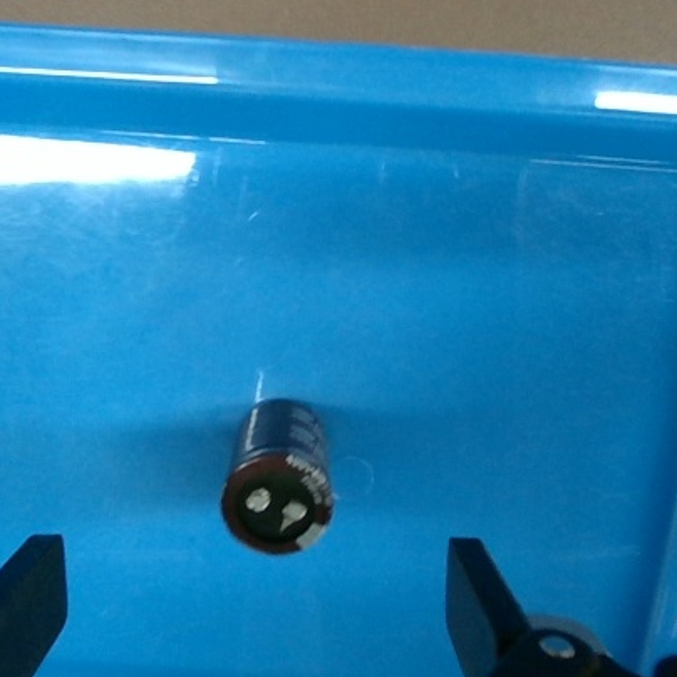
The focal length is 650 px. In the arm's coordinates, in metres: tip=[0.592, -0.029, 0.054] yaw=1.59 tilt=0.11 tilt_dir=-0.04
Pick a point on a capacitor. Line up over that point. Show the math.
Capacitor: at (279, 490)
Spot straight below the gripper: (259, 548)
Gap right in the image ≈ 0.006 m
Gap up in the image ≈ 0.017 m
Image right, in the arm's axes = (cos(yaw), sin(yaw)) = (cos(1.59), sin(1.59)) = (-0.019, 1.000)
Image up, in the arm's axes = (-sin(yaw), cos(yaw)) = (-1.000, -0.019)
Move = gap right · image right + gap up · image up = 0.006 · (-0.019, 1.000) + 0.017 · (-1.000, -0.019) = (-0.017, 0.006) m
New position = tip + move = (0.592, -0.029) + (-0.017, 0.006) = (0.575, -0.023) m
Length of the move = √((-0.017)² + 0.006²) = 0.018 m
Already lined up (within 0.02 m)? 0.018 < 0.02, so yes
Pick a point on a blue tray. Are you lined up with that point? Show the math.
Blue tray: at (535, 277)
Spot straight below the gripper: (259, 548)
Gap right in the image ≈ 0.087 m
Gap up in the image ≈ 0.067 m
Image right, in the arm's axes = (cos(yaw), sin(yaw)) = (cos(1.59), sin(1.59)) = (-0.019, 1.000)
Image up, in the arm's axes = (-sin(yaw), cos(yaw)) = (-1.000, -0.019)
Move = gap right · image right + gap up · image up = 0.087 · (-0.019, 1.000) + 0.067 · (-1.000, -0.019) = (-0.069, 0.086) m
New position = tip + move = (0.592, -0.029) + (-0.069, 0.086) = (0.523, 0.057) m
Length of the move = √((-0.069)² + 0.086²) = 0.110 m
Lined up (within 0.02 m)? 0.110 ≥ 0.02, so no
